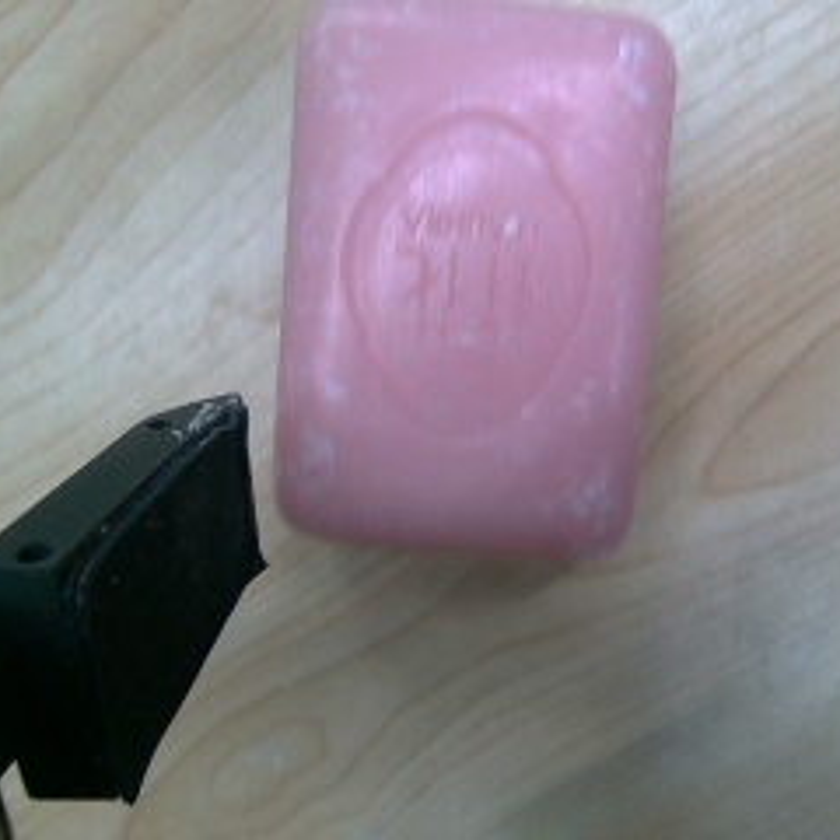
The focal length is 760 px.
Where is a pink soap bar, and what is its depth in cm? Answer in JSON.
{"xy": [484, 110], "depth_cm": 9.8}
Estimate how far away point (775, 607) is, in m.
0.133
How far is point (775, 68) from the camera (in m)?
0.124
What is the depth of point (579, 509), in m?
0.102
